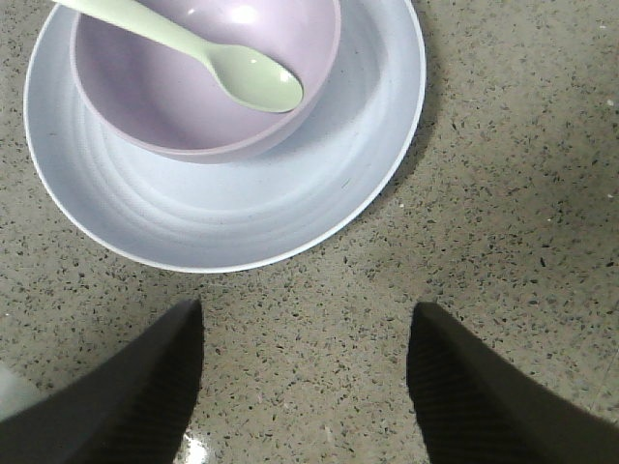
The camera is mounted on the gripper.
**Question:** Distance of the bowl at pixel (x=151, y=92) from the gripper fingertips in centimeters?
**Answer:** 20.0 cm.

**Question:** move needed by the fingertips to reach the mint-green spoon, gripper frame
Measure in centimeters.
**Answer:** 2.8 cm to the left; 4.5 cm up; 17.7 cm forward.

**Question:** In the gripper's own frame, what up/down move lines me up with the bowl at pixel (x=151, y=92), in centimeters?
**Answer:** 3.9 cm up.

